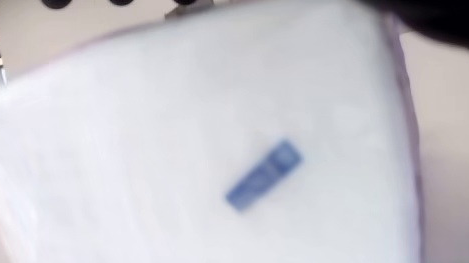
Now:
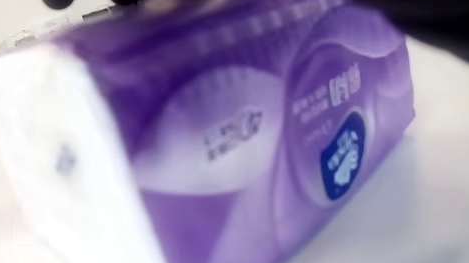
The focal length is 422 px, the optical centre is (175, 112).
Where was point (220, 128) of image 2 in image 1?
moved
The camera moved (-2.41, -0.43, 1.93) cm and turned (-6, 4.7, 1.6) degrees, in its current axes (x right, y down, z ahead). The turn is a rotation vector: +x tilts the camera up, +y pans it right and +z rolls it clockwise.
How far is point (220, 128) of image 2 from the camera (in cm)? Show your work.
Match in image 1: it moved, so can't triangulate
Depth by eye ≈ 7.6 cm
